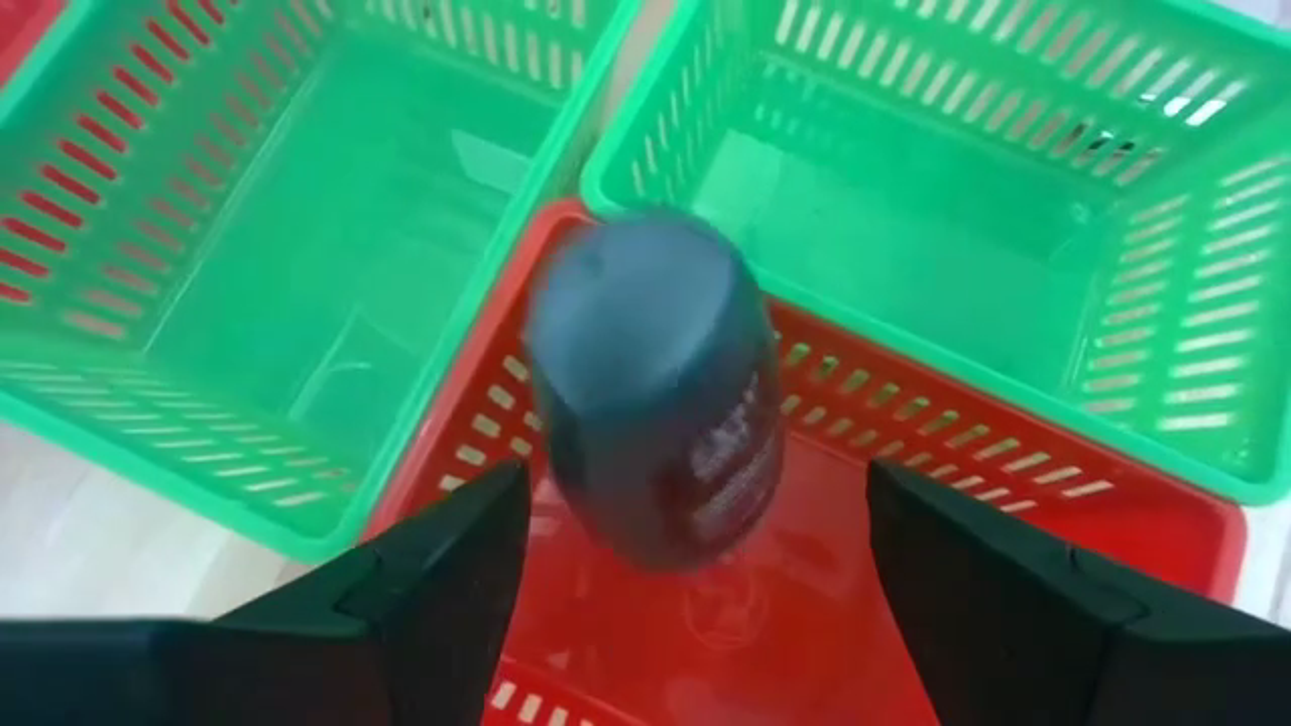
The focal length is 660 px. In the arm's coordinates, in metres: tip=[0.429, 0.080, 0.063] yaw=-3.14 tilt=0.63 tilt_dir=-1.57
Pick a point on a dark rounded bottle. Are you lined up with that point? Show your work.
Dark rounded bottle: pixel (656, 384)
Where the gripper would land if lowered straight down: (710, 483)
Error right in the picture ≈ -0.009 m
Error up in the picture ≈ 0.007 m
Picture right, in the arm's axes = (cos(yaw), sin(yaw)) = (cos(-3.14), sin(-3.14)) = (-1.000, -0.002)
Picture up, in the arm's axes = (-sin(yaw), cos(yaw)) = (0.002, -1.000)
Move = error right × picture right + error up × picture up = -0.009 × (-1.000, -0.002) + 0.007 × (0.002, -1.000) = (0.009, -0.007) m
New position = tip + move = (0.429, 0.080) + (0.009, -0.007) = (0.438, 0.073) m
Length of the move = √(0.009² + (-0.007)²) = 0.011 m
Lined up (within 0.02 m)? 0.011 < 0.02, so yes
